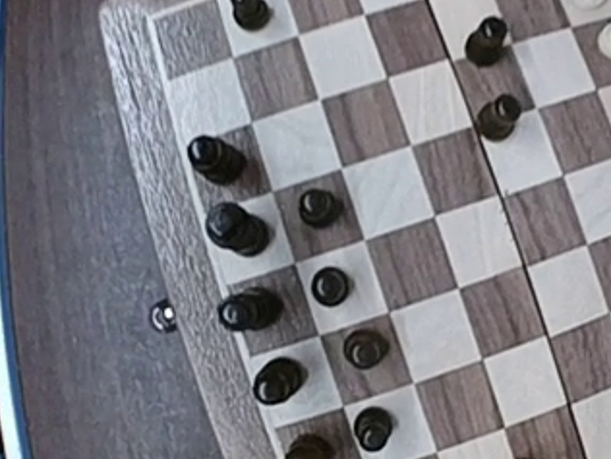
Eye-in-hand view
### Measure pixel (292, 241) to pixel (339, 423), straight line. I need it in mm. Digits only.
76

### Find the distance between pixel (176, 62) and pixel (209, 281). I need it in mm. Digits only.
95

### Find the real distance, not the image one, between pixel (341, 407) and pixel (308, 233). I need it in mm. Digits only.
72

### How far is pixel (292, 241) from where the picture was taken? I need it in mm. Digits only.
267

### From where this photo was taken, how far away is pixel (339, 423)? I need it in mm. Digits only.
259

